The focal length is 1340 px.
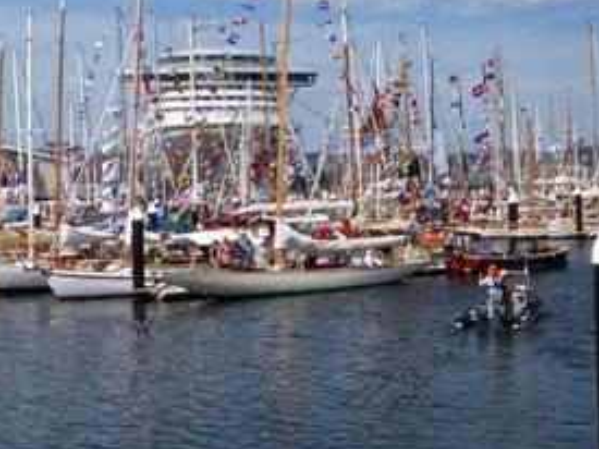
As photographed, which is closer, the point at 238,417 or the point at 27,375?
the point at 238,417

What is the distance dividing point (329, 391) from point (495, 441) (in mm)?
7732

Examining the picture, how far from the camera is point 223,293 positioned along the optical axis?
59980 millimetres

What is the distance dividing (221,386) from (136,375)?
332 cm

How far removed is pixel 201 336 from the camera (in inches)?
1838

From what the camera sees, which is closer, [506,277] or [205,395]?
[205,395]

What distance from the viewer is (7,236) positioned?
74.7m

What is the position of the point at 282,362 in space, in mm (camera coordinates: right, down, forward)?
(-515, 4058, 39538)

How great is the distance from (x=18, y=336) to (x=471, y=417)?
22.5 metres

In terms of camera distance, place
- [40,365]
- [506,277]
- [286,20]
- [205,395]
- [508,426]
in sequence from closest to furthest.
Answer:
[508,426], [205,395], [40,365], [506,277], [286,20]

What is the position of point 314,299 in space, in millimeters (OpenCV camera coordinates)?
(676, 3351, 60045)

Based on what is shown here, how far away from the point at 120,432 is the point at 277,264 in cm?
3374

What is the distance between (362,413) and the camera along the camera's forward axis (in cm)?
3107

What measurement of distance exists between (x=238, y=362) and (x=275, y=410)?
28.1 feet

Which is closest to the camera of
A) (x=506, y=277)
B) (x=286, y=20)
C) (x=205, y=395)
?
(x=205, y=395)

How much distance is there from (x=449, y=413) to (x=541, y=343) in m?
12.1

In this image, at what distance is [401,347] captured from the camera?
4252cm

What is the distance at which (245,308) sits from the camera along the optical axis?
56.9m

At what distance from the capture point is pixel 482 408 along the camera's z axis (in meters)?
31.0

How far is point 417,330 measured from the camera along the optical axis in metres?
47.2

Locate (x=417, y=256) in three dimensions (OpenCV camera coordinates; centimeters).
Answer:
(632, 169, 7230)

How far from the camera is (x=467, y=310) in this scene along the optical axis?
51.2m

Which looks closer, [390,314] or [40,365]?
[40,365]
